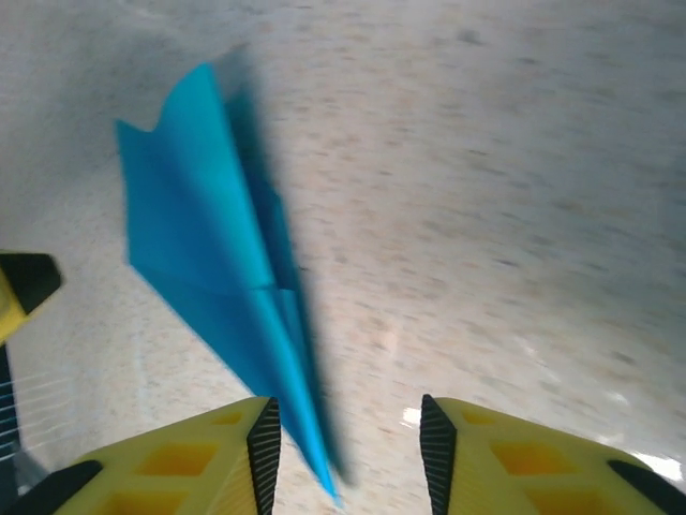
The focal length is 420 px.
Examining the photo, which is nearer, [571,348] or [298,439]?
[571,348]

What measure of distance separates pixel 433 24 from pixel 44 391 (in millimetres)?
574

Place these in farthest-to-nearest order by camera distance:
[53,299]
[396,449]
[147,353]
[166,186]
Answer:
[53,299]
[147,353]
[166,186]
[396,449]

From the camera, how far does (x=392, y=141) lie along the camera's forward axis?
146 mm

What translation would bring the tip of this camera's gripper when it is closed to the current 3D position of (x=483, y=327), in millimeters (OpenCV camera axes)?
(42, -14, 39)

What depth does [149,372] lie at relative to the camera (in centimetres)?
29.4

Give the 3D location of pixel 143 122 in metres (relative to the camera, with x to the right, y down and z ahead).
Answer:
(-0.126, -0.087, 0.261)

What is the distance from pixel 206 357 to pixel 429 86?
18.8cm

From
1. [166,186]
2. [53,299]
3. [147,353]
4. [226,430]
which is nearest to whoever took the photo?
[226,430]

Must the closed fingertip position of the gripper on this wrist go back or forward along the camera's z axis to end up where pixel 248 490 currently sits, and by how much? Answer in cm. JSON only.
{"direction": "back", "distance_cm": 2.4}

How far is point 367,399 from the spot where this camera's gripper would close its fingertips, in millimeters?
76

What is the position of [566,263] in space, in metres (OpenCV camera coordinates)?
(0.061, 0.000, 0.114)

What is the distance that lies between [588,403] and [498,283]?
0.04m

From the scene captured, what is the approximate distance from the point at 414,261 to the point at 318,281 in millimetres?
47

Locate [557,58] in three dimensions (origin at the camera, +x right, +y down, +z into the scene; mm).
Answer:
(57, -54, 110)

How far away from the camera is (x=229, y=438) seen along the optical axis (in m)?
0.07

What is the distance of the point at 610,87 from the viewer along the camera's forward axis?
10.3cm

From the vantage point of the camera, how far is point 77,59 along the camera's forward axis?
0.32 m

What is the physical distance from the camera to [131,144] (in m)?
0.21

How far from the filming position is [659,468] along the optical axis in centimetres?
10.5

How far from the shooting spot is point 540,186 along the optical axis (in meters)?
0.12

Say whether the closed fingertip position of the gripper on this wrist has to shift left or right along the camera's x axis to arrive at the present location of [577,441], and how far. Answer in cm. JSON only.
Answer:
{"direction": "right", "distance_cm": 3.7}

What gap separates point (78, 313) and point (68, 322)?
3.7 centimetres

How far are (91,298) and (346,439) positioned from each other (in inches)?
11.16

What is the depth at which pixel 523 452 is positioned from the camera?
0.07m

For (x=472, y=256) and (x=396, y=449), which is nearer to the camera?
(x=472, y=256)

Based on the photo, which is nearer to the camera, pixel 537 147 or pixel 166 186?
pixel 537 147
